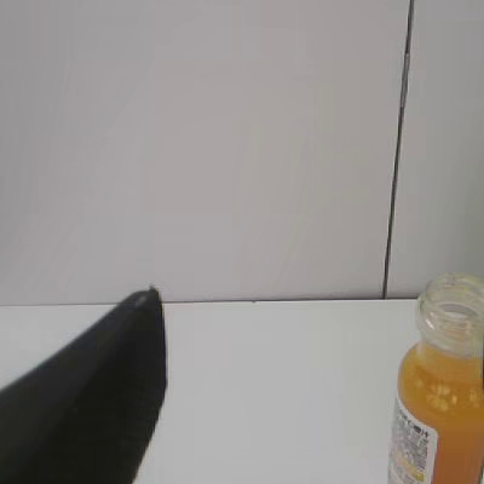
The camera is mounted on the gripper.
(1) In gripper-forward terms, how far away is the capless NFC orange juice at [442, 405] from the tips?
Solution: Approx. 5.3in.
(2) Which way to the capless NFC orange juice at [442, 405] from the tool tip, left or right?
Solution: Hmm, right.
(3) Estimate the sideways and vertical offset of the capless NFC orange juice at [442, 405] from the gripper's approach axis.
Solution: Go 2.4in right and 5.3in down.
